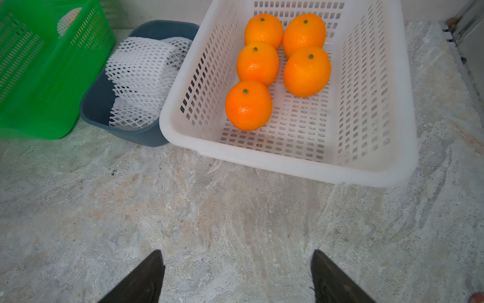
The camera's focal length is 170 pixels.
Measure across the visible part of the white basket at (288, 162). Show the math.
True size ≈ 27.1 cm
Edge pixels: (169, 93), (412, 93)
Size in pixels = 412 - 169 = 243 px
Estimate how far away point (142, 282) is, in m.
0.07
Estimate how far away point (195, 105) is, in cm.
24.8
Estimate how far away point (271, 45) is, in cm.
31.7
